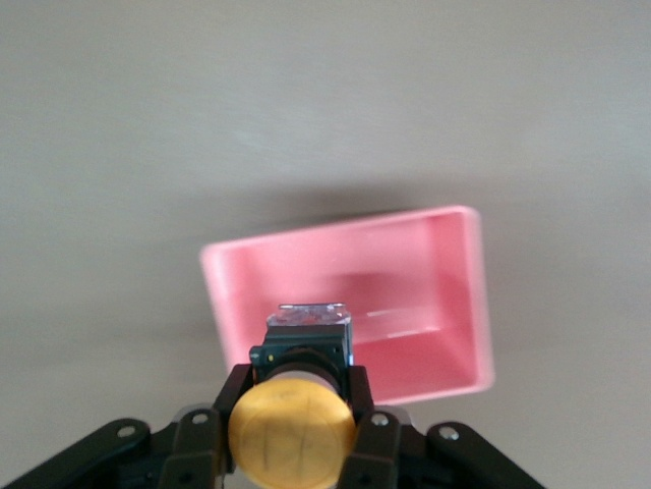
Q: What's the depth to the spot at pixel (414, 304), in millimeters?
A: In this image, the depth of the spot at pixel (414, 304) is roughly 292mm.
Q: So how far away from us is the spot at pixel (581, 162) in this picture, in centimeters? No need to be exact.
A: The camera sees the spot at pixel (581, 162) at a depth of 28cm.
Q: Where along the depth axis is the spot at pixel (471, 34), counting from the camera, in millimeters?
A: The camera is separated from the spot at pixel (471, 34) by 260mm.
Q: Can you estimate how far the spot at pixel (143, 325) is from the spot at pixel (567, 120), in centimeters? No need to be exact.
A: A straight line from the spot at pixel (567, 120) to the spot at pixel (143, 325) would be 34cm long.
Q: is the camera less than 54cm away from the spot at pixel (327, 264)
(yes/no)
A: Yes.
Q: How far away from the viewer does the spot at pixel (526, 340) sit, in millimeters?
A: Along the camera's viewing axis, the spot at pixel (526, 340) is 298mm out.
